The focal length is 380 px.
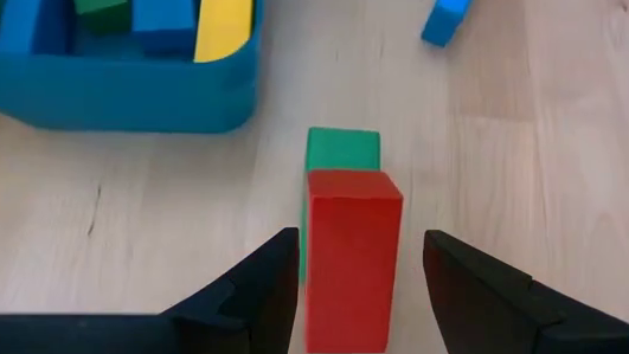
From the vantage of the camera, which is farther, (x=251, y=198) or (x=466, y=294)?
(x=251, y=198)

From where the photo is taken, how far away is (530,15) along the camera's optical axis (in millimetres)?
220

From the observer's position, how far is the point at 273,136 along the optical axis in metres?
0.184

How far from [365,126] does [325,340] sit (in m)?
0.112

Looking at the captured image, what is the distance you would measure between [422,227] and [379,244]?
8.4 cm

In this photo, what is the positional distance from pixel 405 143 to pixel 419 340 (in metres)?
0.090

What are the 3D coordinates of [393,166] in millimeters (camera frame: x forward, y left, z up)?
(184, -38, 5)

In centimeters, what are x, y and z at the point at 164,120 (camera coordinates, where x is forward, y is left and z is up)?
(16.5, 6.4, 2.4)

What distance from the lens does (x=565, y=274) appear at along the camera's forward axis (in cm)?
17.4

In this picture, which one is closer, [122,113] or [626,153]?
[122,113]

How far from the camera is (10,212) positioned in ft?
0.539

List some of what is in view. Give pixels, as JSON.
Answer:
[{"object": "green block", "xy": [342, 152]}]

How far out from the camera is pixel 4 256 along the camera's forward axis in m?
0.158

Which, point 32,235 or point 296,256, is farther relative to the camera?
point 32,235

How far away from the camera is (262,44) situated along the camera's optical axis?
0.200m

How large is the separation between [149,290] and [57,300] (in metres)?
0.036

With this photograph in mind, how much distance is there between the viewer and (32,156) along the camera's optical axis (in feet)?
0.566

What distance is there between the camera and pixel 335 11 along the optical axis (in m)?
0.211
